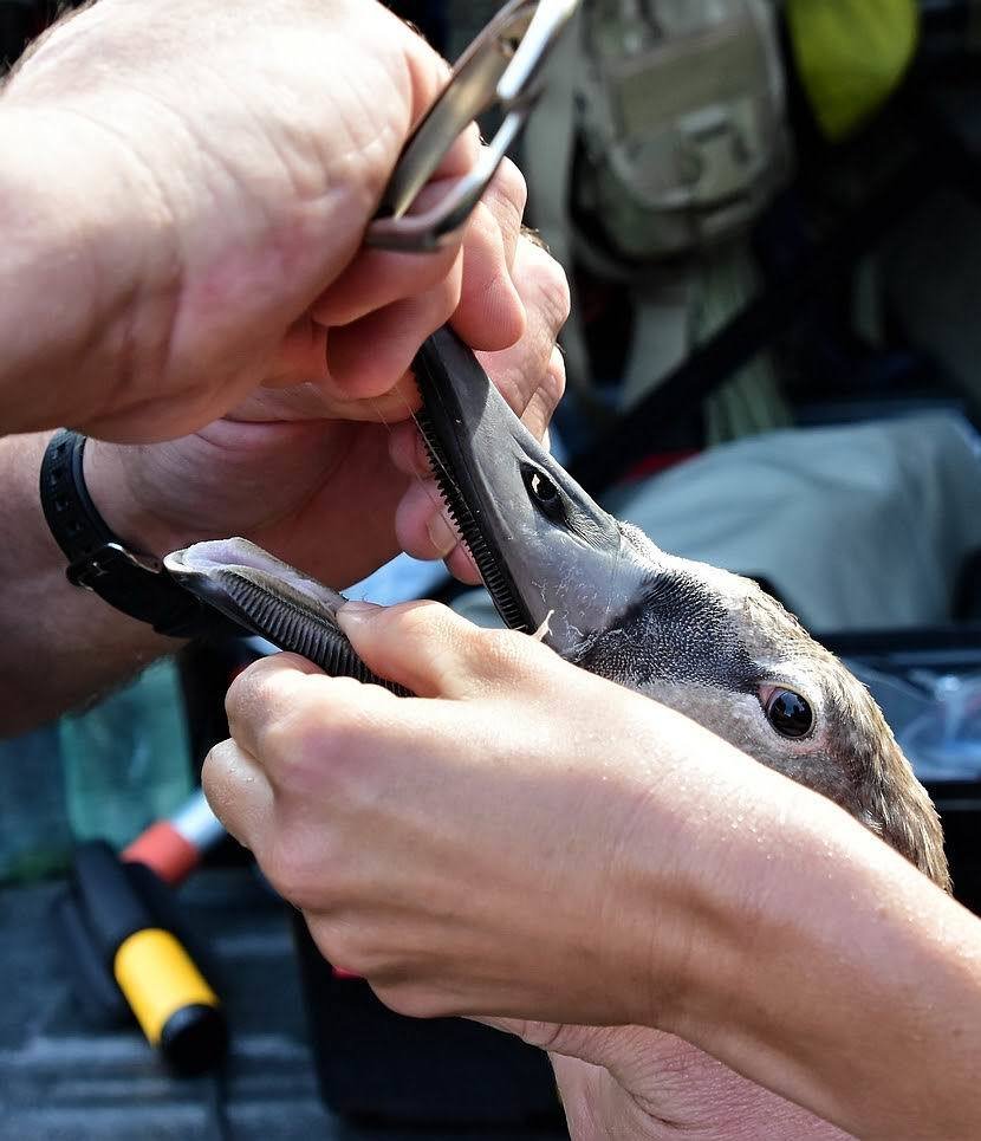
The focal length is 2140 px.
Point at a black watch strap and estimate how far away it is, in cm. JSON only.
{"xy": [111, 552], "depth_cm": 53.2}
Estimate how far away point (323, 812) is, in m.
0.382
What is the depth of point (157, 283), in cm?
37.7
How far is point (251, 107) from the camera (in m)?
0.380
